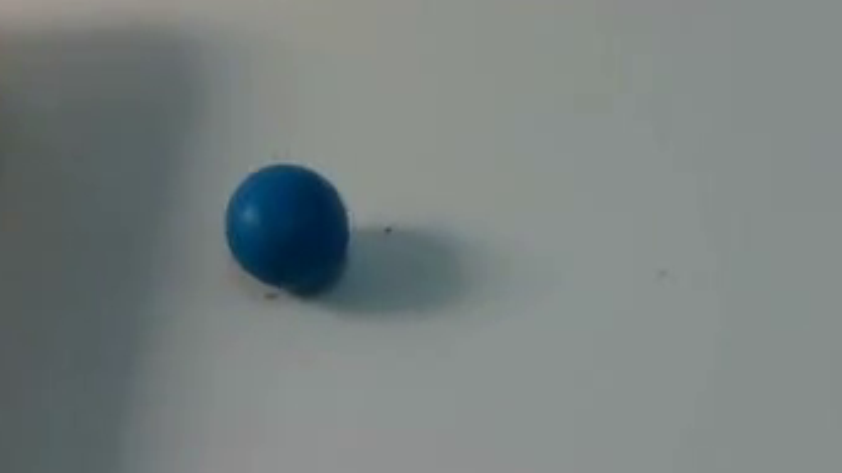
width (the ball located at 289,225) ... 4.3 centimetres
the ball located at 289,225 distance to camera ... 50.0 centimetres
